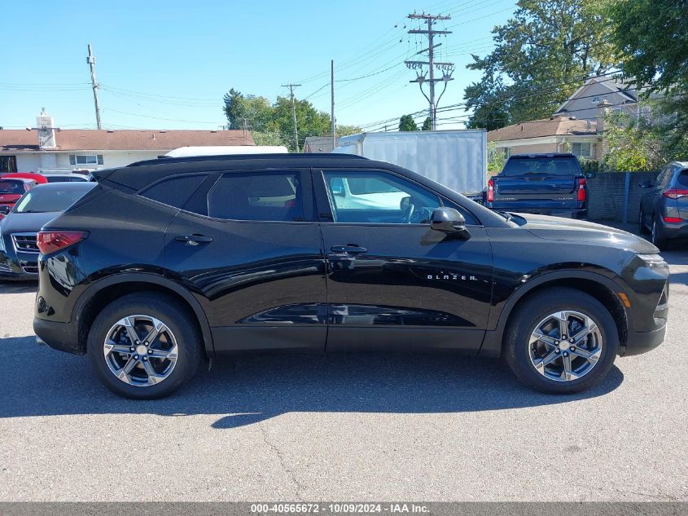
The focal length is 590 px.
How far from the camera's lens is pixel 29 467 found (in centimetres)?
349

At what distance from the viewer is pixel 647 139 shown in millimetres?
20156

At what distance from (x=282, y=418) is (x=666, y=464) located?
238cm

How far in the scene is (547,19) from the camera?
51438mm

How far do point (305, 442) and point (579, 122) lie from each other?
46.8 meters

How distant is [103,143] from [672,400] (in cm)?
4572

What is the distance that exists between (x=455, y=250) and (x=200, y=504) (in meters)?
2.40

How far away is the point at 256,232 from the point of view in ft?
14.3

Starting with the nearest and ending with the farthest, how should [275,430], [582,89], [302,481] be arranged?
[302,481] < [275,430] < [582,89]

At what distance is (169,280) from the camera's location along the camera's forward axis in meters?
4.32

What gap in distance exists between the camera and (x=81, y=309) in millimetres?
4395

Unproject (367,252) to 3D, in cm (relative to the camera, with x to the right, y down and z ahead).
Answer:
(17, -4, 431)

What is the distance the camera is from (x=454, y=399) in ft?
14.4

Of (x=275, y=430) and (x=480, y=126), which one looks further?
(x=480, y=126)

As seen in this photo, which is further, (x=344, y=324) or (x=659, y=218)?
(x=659, y=218)

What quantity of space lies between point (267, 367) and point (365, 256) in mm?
1510

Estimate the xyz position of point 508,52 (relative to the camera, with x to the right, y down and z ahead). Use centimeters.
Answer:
(1480, -1846, 5338)

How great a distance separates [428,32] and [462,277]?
3975 centimetres

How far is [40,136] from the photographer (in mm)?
42375

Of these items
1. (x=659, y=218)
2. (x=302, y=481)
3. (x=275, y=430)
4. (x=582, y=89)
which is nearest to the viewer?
(x=302, y=481)

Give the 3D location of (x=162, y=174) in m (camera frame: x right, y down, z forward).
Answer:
(-1.40, -0.64, 4.58)

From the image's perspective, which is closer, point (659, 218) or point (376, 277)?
point (376, 277)

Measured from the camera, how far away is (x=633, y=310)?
439 cm
